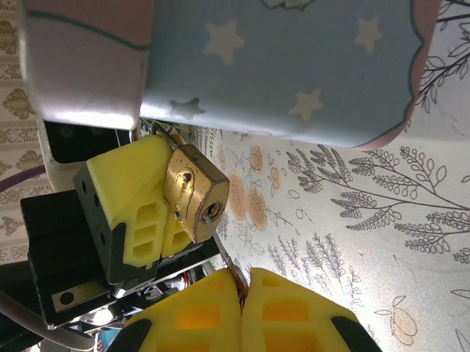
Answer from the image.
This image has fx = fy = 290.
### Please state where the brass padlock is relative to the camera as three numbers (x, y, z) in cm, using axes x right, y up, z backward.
(-1.6, -0.6, -10.5)

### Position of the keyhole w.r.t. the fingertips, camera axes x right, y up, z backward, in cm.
(-1.1, 2.2, -1.5)

